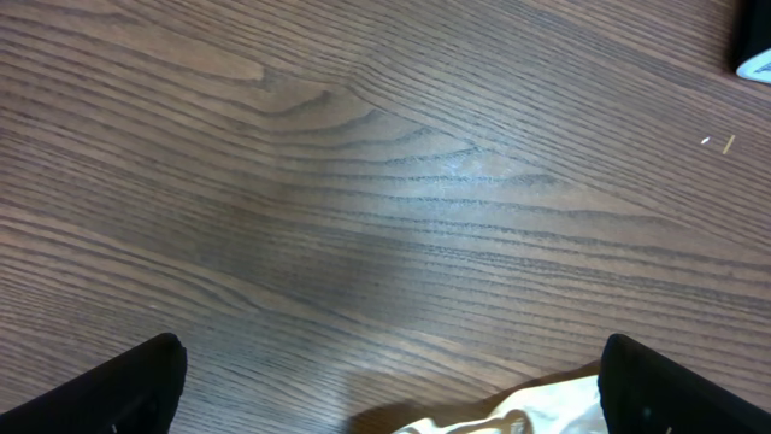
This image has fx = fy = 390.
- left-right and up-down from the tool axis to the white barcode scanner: right: 8.6 inches / up: 2.1 inches
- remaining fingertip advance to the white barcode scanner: 7.1 inches
